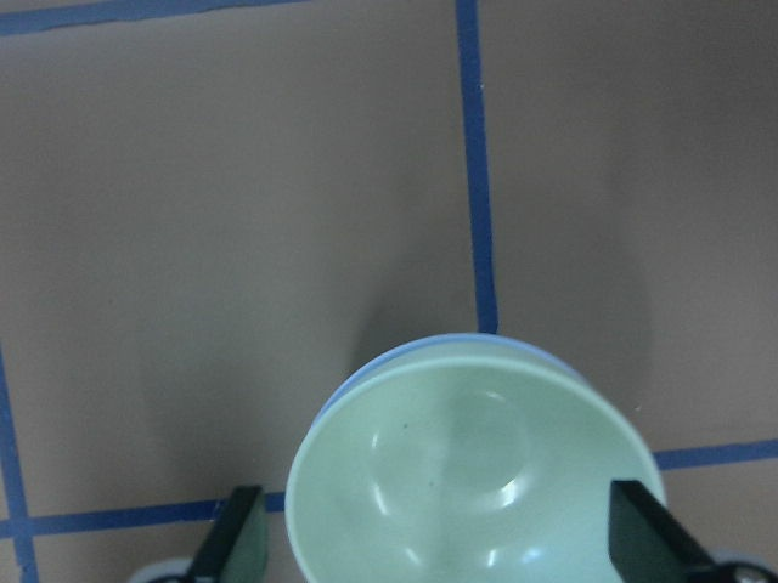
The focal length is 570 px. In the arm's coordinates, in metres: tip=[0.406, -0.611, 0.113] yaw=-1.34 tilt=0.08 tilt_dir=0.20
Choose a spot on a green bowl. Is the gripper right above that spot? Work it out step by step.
Green bowl: at (463, 460)
Where the gripper would land: (417, 407)
Offset right in the picture ~ 0.022 m
Offset up in the picture ~ -0.027 m
Picture right, in the arm's axes = (cos(yaw), sin(yaw)) = (cos(-1.34), sin(-1.34)) = (0.229, -0.973)
Picture up, in the arm's axes = (-sin(yaw), cos(yaw)) = (0.973, 0.229)
Move = offset right * picture right + offset up * picture up = 0.022 * (0.229, -0.973) + (-0.027) * (0.973, 0.229) = (-0.021, -0.028) m
Target = tip + move = (0.406, -0.611) + (-0.021, -0.028) = (0.385, -0.639) m
Length of the move = sqrt((-0.021)**2 + (-0.028)**2) = 0.035 m
Lined up (within 0.02 m)? 0.035 >= 0.02, so no
